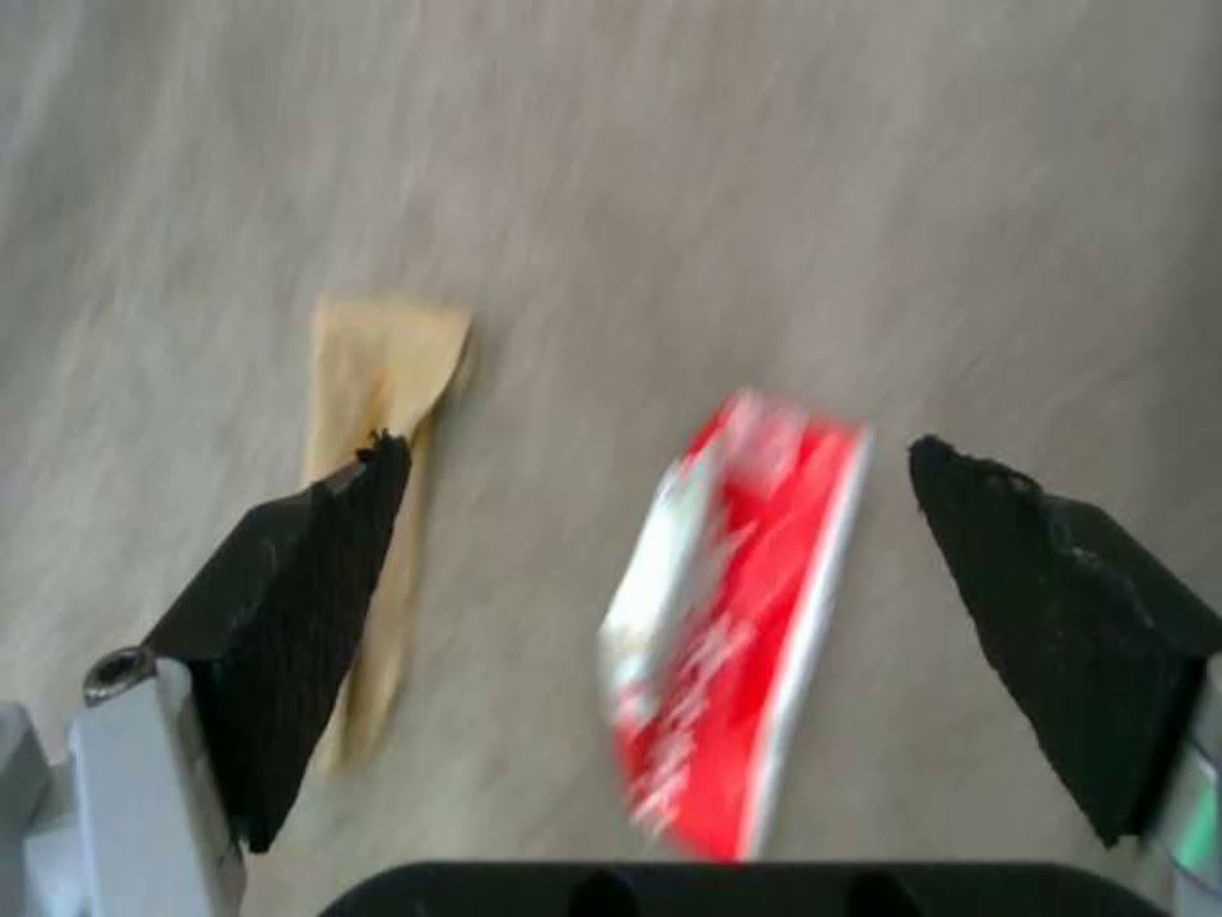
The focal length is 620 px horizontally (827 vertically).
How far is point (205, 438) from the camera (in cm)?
40.0
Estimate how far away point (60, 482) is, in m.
0.43
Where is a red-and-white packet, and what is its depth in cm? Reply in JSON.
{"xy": [714, 625], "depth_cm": 29.1}
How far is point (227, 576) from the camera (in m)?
0.08
